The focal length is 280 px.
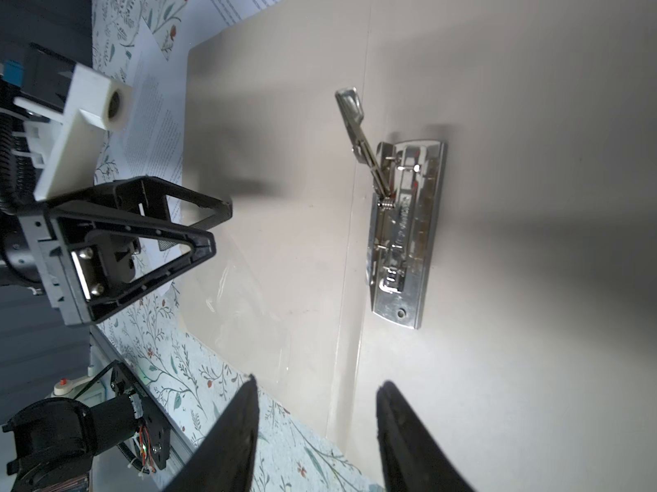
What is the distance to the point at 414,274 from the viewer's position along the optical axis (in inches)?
6.37

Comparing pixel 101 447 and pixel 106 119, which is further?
pixel 101 447

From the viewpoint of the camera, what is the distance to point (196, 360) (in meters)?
0.329

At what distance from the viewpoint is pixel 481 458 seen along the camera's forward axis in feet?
0.492

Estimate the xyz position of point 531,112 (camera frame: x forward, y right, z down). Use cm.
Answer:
(12.8, 9.2, -5.7)

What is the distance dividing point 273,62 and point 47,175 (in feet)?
0.565

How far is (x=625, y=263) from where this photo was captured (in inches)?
4.49

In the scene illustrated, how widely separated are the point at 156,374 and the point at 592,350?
0.478 metres

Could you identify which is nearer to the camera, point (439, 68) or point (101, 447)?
point (439, 68)

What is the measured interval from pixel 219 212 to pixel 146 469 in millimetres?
436

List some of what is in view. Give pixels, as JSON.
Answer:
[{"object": "lever", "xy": [354, 128]}]

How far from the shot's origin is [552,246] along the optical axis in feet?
0.417

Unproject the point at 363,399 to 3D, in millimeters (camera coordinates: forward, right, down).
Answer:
(190, 23, 97)

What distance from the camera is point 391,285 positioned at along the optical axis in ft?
0.559

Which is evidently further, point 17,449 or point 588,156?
point 17,449

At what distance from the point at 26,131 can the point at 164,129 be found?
194mm

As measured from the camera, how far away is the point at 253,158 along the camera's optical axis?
243 millimetres

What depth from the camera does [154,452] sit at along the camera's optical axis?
0.392 metres
